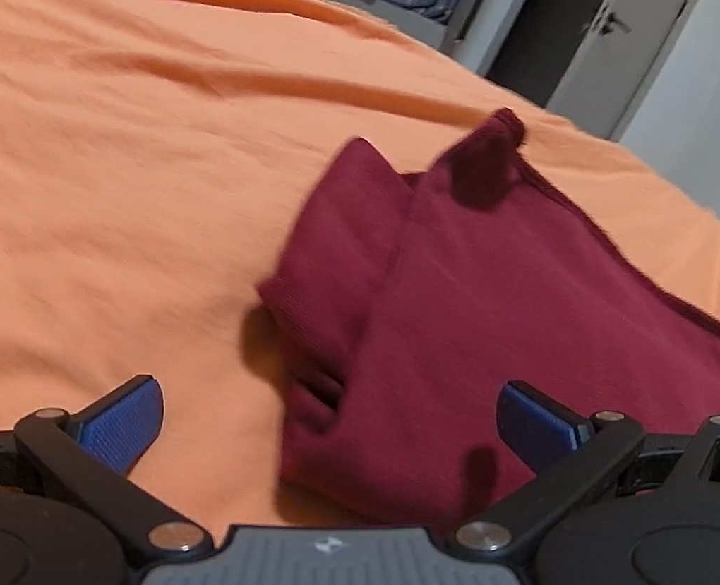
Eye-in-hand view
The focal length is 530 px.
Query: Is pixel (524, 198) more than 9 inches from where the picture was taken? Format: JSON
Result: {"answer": true}
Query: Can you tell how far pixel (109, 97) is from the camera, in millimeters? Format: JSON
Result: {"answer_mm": 262}
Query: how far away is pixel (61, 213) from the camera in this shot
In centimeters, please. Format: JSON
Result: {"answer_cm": 18.9}
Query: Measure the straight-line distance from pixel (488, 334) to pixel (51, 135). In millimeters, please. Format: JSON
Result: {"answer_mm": 229}
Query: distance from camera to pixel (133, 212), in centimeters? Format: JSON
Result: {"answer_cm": 21.1}
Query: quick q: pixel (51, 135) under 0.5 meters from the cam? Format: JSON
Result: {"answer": true}
